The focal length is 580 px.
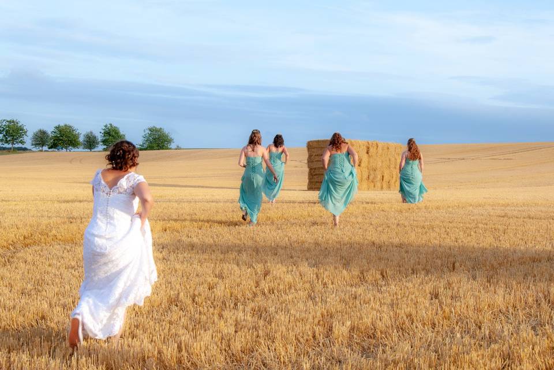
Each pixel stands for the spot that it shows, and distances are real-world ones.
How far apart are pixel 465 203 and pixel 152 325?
52.2 feet

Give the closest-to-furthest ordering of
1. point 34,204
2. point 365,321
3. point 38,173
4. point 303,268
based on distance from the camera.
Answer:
point 365,321 < point 303,268 < point 34,204 < point 38,173

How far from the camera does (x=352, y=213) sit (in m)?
15.8

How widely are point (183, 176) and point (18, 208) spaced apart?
35.6 meters

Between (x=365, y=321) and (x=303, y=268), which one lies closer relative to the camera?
(x=365, y=321)

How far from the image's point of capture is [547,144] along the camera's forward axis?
66.8 meters

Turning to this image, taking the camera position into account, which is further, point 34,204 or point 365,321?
point 34,204

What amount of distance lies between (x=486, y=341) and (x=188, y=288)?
3.17 m

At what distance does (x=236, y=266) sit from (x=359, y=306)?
8.36ft

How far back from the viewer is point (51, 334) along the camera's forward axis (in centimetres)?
494

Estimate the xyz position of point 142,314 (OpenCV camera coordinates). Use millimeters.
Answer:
(-1282, 1227, 5508)

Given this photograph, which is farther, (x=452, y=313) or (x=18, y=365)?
(x=452, y=313)

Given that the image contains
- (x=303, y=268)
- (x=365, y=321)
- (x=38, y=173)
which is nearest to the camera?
(x=365, y=321)

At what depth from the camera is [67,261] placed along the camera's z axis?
8.16 metres

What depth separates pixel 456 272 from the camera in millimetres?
7285

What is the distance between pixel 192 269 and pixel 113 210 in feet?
9.41

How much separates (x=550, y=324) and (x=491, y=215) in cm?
1054

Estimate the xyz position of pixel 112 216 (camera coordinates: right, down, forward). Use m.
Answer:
(-1.34, 0.26, 4.71)

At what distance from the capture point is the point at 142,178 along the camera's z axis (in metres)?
4.80

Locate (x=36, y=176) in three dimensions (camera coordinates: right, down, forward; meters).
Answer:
(-20.79, -0.72, 49.97)

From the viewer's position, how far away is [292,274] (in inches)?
280

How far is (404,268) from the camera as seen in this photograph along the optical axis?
24.5 feet

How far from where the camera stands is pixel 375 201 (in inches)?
776
